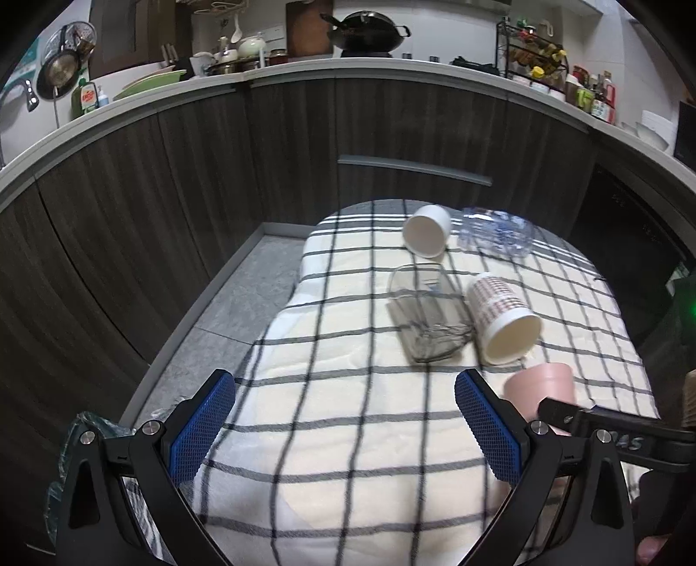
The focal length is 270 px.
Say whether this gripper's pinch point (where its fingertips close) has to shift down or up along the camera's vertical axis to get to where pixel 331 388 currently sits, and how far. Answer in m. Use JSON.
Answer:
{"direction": "down", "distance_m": 0.054}

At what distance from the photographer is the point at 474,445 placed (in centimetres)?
19.5

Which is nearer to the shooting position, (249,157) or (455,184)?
(455,184)

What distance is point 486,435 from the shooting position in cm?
7.6

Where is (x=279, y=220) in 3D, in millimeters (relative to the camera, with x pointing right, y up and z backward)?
(-314, 357, -1219)

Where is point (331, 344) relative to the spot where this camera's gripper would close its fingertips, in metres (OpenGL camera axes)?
(-0.014, -0.017, -0.151)

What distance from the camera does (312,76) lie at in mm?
711

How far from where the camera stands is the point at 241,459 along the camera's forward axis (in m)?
0.19

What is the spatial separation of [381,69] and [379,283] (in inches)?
31.33

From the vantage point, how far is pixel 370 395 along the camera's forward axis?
0.783 feet

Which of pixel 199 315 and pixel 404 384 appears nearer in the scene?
pixel 404 384

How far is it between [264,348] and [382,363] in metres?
0.13

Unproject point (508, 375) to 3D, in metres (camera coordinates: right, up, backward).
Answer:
(0.179, -0.088, -0.244)

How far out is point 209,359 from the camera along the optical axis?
819 millimetres

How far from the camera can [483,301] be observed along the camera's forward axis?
0.26 m

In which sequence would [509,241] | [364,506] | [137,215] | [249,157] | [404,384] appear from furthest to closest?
[249,157] → [137,215] → [509,241] → [404,384] → [364,506]

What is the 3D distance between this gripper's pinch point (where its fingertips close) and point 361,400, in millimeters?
123

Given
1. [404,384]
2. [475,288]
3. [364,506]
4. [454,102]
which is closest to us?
[364,506]

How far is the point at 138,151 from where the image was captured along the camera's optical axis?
0.47 meters

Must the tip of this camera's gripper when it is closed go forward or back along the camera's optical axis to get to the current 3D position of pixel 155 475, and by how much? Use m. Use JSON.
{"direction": "back", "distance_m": 0.087}

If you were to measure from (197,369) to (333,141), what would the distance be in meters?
0.95

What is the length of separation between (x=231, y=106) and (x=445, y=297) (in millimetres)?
1027

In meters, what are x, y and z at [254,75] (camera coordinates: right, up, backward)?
(-0.341, 0.834, -0.714)

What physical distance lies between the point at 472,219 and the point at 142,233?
79.1 centimetres

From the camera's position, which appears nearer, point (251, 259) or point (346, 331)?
point (346, 331)

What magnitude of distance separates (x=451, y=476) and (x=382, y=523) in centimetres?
7.1

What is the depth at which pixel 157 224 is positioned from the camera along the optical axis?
624 mm
